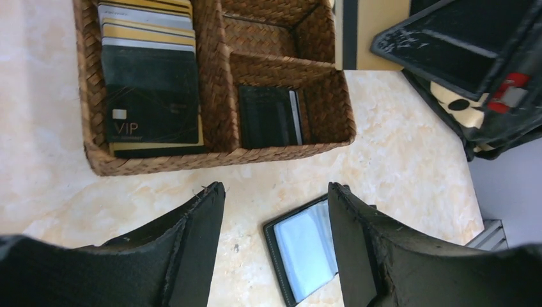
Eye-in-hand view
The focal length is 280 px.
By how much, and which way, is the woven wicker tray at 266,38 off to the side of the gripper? 1.3 cm left
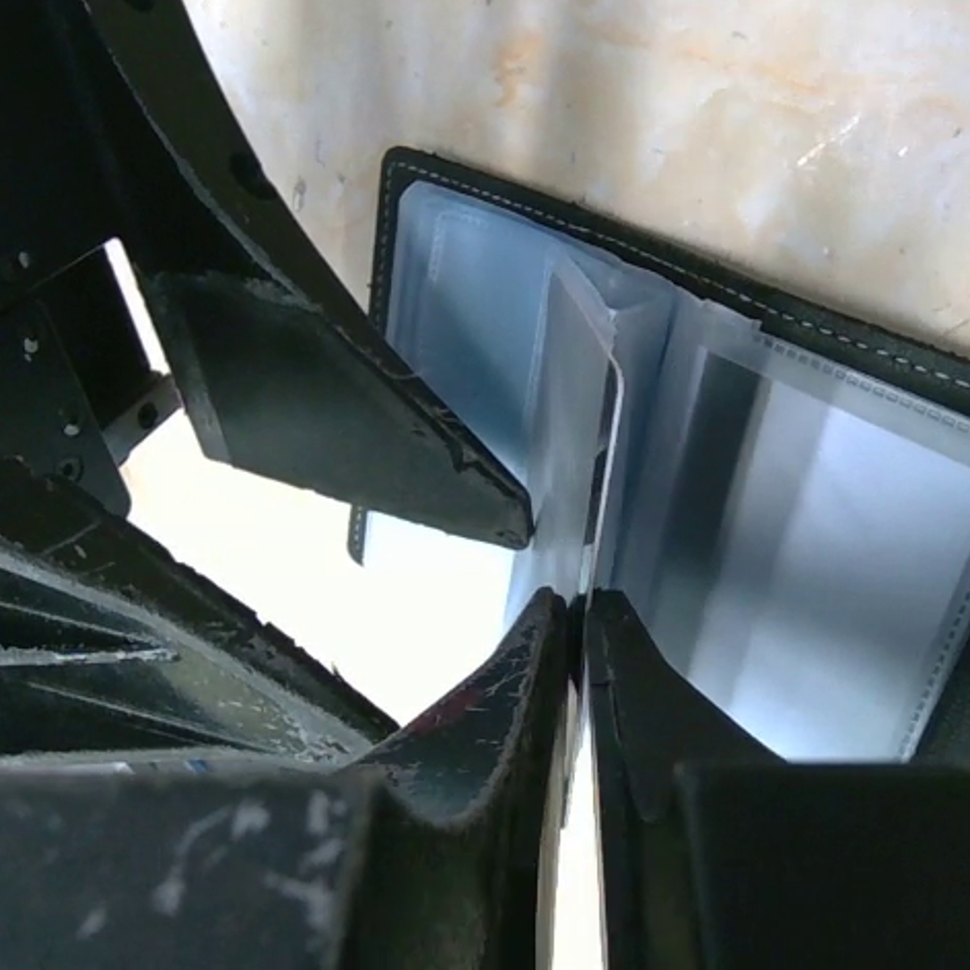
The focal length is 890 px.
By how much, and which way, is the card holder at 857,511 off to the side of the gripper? 4.1 cm right
